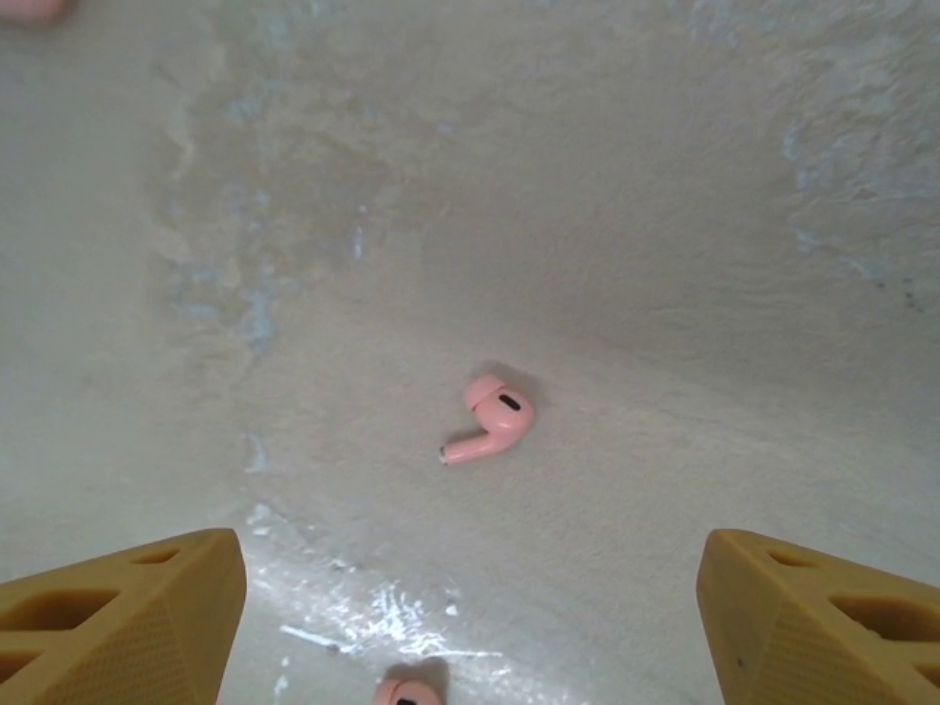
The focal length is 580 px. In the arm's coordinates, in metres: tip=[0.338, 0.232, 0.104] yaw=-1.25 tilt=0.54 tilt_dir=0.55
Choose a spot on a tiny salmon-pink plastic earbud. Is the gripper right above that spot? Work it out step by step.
Tiny salmon-pink plastic earbud: pixel (504, 411)
Going straight down, the gripper lands at: (511, 473)
Gap right in the picture ≈ -0.001 m
Gap up in the picture ≈ 0.019 m
Picture right, in the arm's axes = (cos(yaw), sin(yaw)) = (cos(-1.25), sin(-1.25)) = (0.315, -0.949)
Picture up, in the arm's axes = (-sin(yaw), cos(yaw)) = (0.949, 0.315)
Move = gap right · picture right + gap up · picture up = -0.001 · (0.315, -0.949) + 0.019 · (0.949, 0.315) = (0.018, 0.007) m
Target = tip + move = (0.338, 0.232) + (0.018, 0.007) = (0.356, 0.239) m
Distance to move = √(0.018² + 0.007²) = 0.019 m
Lined up (within 0.02 m)? 0.019 < 0.02, so yes
